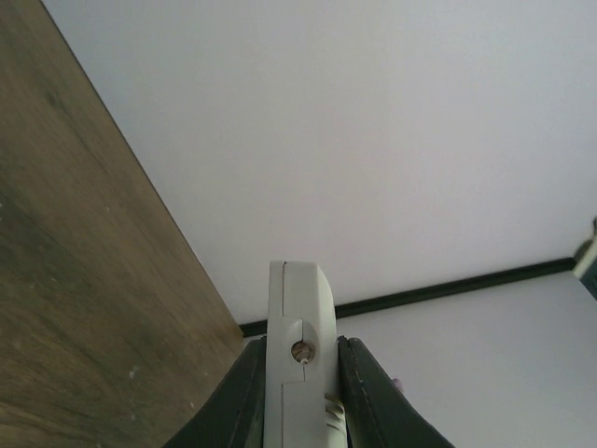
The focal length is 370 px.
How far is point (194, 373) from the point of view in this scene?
58.7cm

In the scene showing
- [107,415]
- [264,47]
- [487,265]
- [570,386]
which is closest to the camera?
[107,415]

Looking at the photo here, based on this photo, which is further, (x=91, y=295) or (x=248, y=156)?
(x=248, y=156)

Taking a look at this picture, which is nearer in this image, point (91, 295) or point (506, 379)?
point (91, 295)

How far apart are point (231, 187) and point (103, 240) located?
276 millimetres

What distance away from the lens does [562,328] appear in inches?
35.94

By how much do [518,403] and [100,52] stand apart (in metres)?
1.030

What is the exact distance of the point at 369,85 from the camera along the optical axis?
551 mm

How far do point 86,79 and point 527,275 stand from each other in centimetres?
110.5

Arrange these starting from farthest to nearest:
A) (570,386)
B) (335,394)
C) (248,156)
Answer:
(570,386) > (248,156) > (335,394)

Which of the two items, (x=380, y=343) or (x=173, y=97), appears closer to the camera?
(x=173, y=97)

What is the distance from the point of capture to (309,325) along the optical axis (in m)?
0.084

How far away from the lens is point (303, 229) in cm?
76.5

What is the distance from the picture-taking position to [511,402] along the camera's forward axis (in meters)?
0.816

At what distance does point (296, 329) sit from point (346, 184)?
623 mm

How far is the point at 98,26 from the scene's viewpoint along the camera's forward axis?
0.440 metres

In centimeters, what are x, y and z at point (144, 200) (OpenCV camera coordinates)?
(-23.5, -4.0, 54.0)

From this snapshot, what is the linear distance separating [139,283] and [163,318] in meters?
0.076

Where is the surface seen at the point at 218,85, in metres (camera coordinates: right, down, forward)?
(-0.118, -0.201, 0.515)

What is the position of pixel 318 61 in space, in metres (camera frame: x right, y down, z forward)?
(0.023, -0.234, 0.512)

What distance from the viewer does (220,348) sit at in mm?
750

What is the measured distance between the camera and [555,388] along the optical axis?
82.4 centimetres

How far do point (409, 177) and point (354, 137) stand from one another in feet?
0.514
